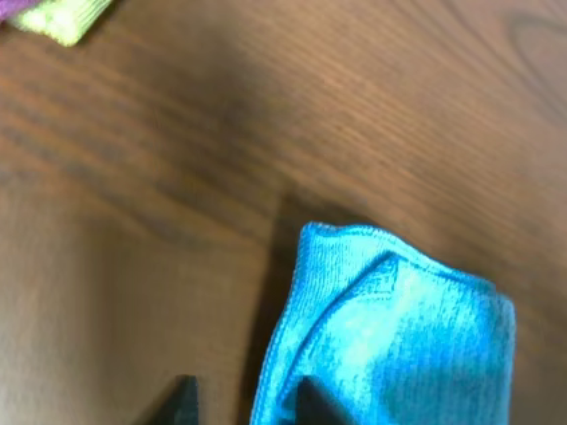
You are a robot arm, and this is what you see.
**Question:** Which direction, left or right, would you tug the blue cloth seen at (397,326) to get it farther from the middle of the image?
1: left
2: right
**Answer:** 2

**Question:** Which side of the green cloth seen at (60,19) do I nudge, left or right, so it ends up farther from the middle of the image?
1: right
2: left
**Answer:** 1

